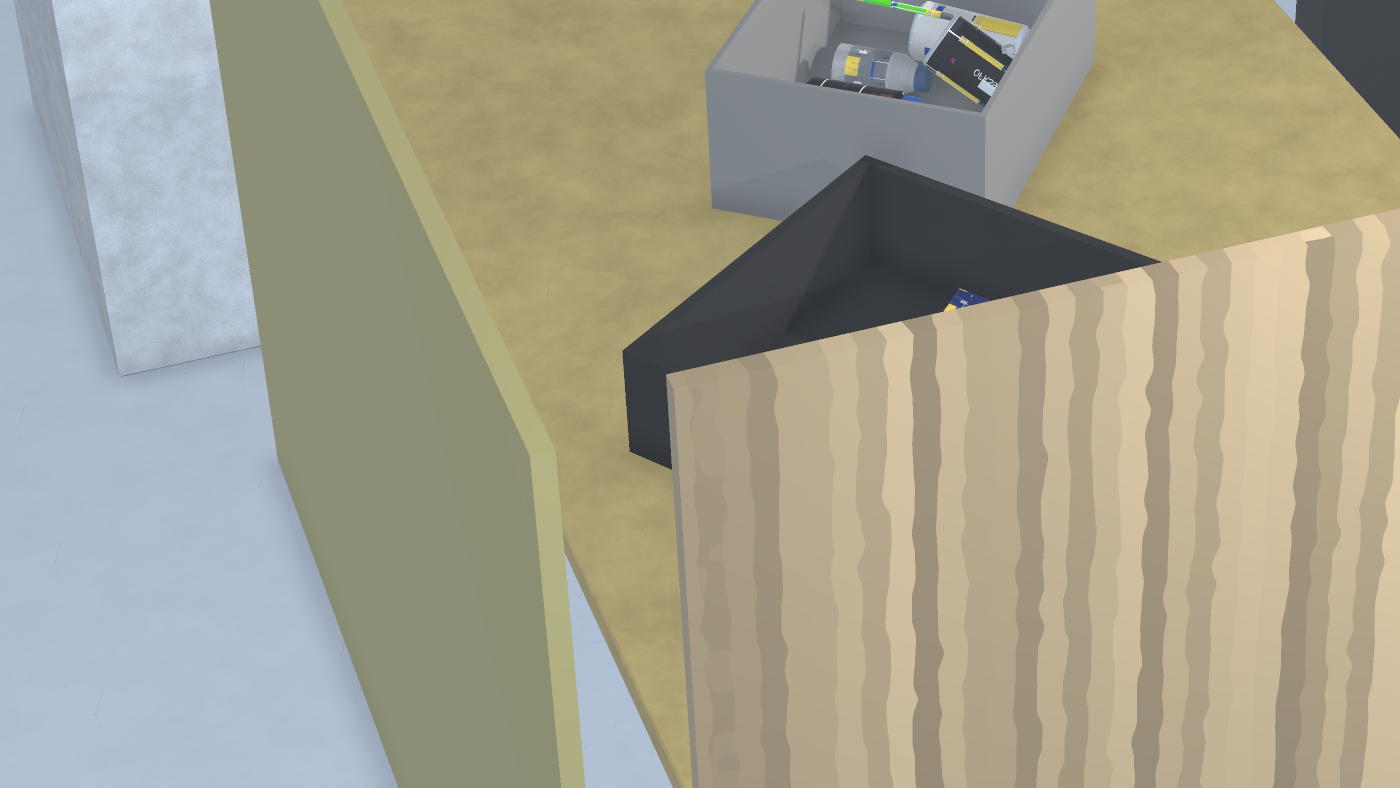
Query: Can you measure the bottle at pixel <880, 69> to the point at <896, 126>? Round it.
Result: 0.3 m
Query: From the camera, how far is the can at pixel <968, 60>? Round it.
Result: 3.8 m
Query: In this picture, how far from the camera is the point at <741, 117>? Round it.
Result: 3.6 m
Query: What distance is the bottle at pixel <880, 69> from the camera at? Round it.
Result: 3.8 m
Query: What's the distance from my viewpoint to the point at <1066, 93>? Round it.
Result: 3.8 m
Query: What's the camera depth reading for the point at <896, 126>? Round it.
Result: 3.6 m
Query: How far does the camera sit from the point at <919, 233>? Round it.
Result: 3.5 m
